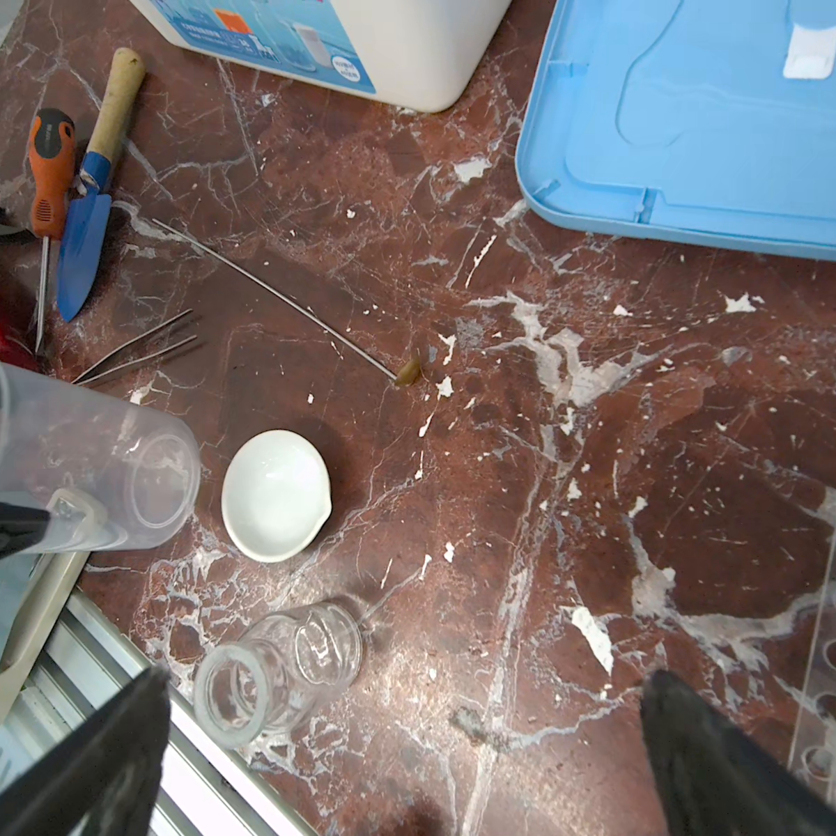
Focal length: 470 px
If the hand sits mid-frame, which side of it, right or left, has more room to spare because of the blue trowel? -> right
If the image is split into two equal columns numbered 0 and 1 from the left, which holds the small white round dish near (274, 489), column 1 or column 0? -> column 0
